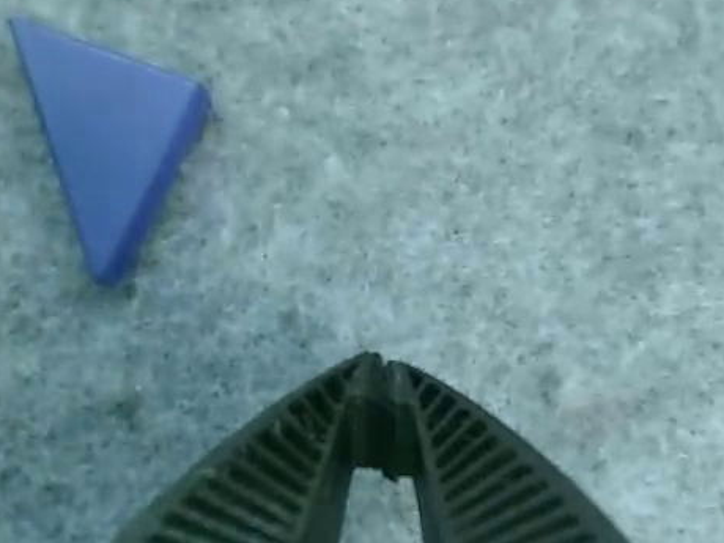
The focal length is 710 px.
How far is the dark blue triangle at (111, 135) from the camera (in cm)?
14.5
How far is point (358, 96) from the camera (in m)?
0.16
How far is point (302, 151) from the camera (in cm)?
15.6
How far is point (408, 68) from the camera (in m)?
0.16
